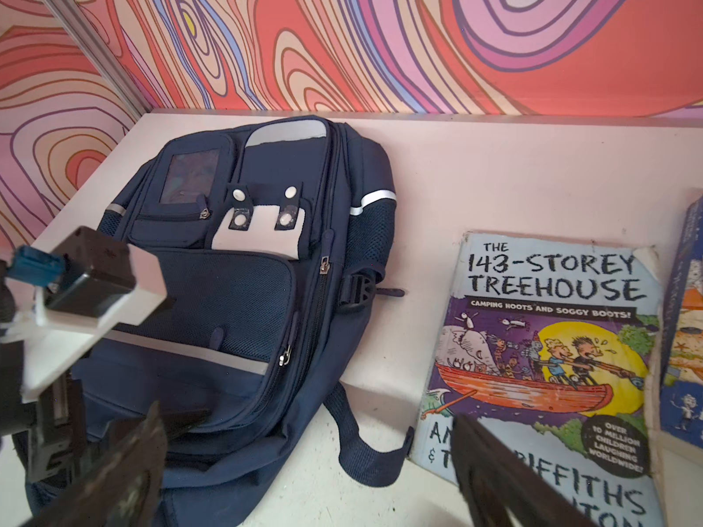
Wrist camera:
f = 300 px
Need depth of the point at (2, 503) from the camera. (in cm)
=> ~26.0cm
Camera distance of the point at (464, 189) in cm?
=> ~37.3cm
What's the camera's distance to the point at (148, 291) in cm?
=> ~15.9cm
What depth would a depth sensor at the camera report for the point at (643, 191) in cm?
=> ~33.7cm
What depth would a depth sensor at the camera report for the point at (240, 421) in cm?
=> ~23.9cm
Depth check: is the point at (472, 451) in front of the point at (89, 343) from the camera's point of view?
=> Yes
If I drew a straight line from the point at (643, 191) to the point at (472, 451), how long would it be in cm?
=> ~37.3cm
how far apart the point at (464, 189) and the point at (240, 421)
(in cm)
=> ~33.5cm
